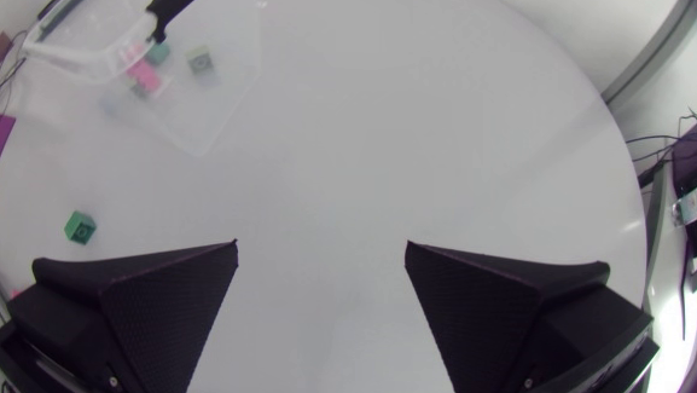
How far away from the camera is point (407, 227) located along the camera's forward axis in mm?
260

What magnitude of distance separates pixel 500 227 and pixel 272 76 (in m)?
0.318

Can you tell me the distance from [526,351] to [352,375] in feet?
0.696

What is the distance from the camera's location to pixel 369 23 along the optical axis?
35.3 centimetres

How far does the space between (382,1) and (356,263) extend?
0.413 metres

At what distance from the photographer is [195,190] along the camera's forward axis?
24.9 centimetres

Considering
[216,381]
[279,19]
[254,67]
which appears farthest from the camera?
[279,19]

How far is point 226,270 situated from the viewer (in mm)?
101

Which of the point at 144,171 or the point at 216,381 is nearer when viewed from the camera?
the point at 216,381

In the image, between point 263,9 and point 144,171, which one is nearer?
point 144,171

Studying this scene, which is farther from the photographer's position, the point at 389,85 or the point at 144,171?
the point at 389,85

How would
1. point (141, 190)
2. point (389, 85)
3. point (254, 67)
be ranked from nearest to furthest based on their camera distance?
1. point (141, 190)
2. point (254, 67)
3. point (389, 85)

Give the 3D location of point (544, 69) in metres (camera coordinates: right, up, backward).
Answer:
(0.375, 0.226, -0.378)

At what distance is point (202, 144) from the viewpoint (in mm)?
262

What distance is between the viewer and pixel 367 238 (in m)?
0.253

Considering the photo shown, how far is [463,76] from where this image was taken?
1.099ft

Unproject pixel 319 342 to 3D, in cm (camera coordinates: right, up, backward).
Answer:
(-2.3, -13.0, -21.9)

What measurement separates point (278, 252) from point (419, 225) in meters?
0.136

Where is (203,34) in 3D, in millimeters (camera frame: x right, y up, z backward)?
(-109, 123, -162)

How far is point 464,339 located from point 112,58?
7.85 inches

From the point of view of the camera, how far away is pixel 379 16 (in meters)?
0.362

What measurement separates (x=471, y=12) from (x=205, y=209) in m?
0.553

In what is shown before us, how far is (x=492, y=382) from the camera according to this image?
54 mm
